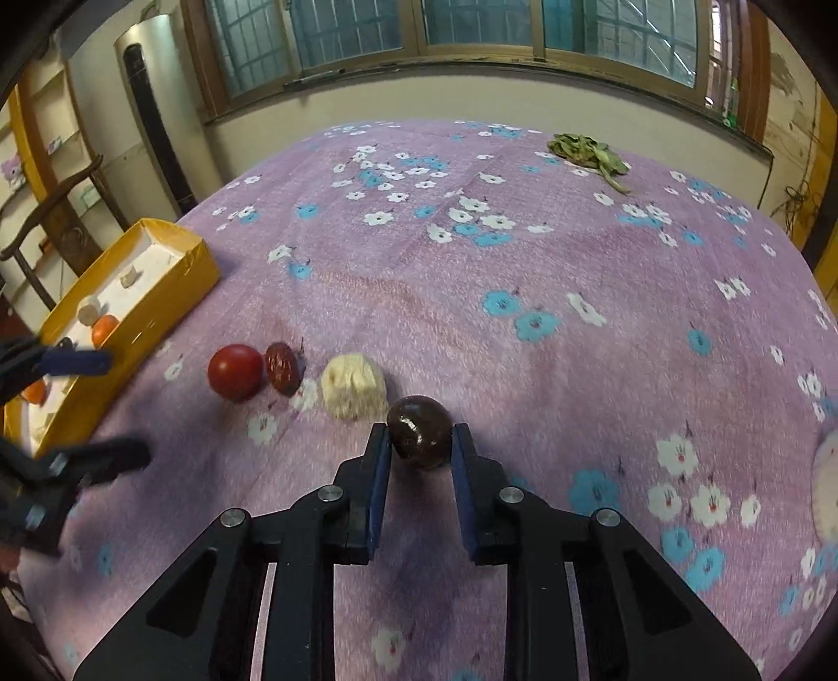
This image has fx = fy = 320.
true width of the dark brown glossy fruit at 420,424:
2.3 cm
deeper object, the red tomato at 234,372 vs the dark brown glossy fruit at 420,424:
The red tomato
